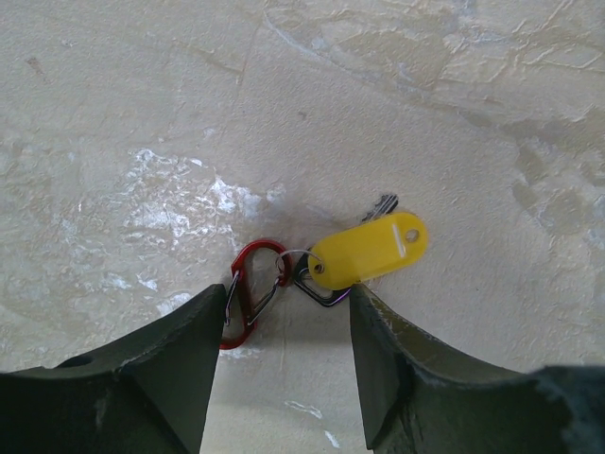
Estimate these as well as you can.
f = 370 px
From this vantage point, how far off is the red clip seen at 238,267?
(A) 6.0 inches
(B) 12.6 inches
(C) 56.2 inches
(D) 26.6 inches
(A)

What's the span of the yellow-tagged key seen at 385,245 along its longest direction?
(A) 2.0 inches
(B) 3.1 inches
(A)

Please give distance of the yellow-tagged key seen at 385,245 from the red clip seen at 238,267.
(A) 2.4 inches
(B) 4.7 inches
(A)

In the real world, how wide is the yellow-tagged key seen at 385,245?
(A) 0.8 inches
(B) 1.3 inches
(A)

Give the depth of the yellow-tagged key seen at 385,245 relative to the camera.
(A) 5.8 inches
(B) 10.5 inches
(A)

